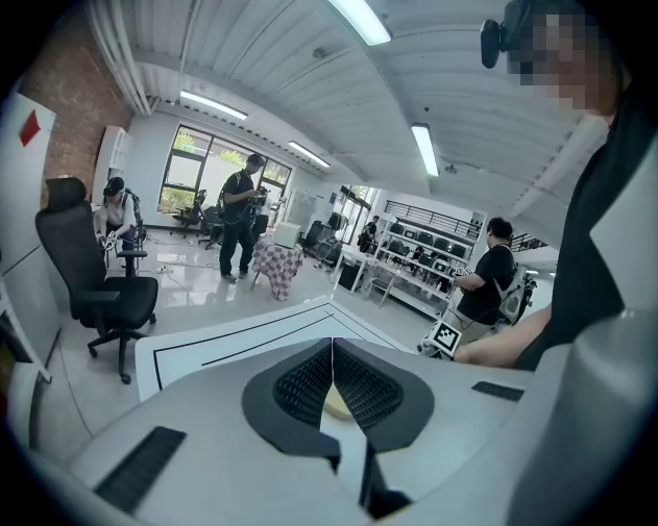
> distance camera the spot at pixel 198,276
6.1 ft
> Which of the spot at pixel 246,307 and the spot at pixel 187,228 is at the greater distance from the camera?
the spot at pixel 187,228
> Is the spot at pixel 465,177 nearer the camera than the spot at pixel 337,141, or is it the reverse?
the spot at pixel 465,177
> Range to the spot at pixel 315,249?
16.1 ft
> distance camera the spot at pixel 418,163
8.5 ft
